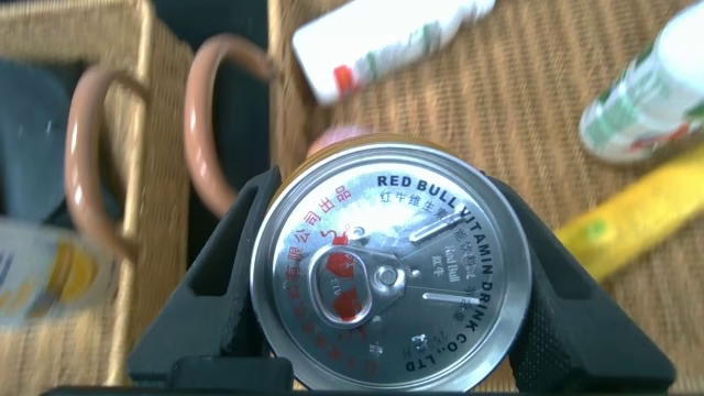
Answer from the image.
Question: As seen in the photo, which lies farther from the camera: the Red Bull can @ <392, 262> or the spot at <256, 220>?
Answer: It's the spot at <256, 220>.

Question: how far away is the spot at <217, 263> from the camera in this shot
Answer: Maybe 0.093 m.

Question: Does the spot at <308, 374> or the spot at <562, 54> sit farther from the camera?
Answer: That's the spot at <562, 54>.

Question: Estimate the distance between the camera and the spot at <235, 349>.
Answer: I'd say 0.076 m.

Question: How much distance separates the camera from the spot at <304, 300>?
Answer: Close to 0.085 m.

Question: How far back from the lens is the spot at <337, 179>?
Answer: Roughly 0.085 m from the viewpoint.

